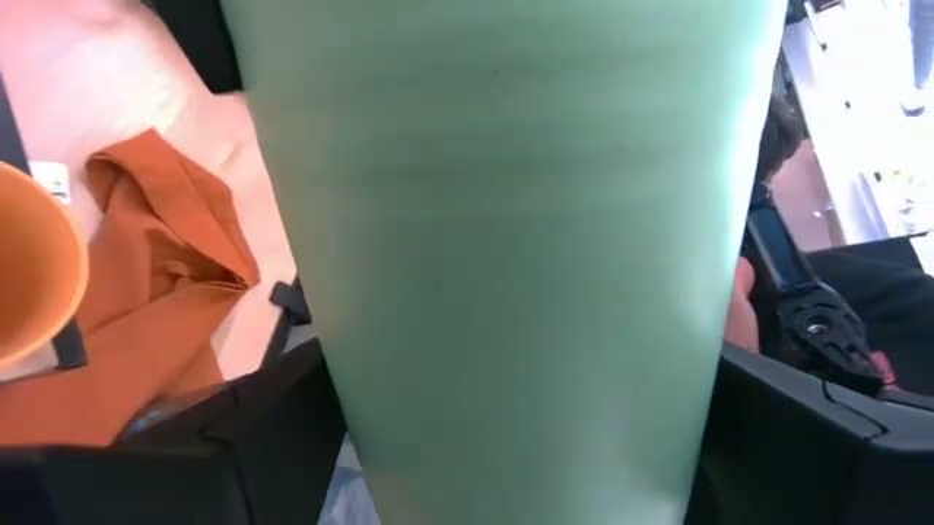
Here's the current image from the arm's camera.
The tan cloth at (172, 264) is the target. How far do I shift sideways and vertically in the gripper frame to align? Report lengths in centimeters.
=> left by 27.6 cm, down by 8.5 cm
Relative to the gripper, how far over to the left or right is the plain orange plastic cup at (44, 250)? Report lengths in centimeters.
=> left by 17.7 cm
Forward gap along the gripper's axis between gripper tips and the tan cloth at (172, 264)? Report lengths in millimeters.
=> 295 mm
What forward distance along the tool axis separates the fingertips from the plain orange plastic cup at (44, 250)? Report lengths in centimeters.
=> 7.6 cm
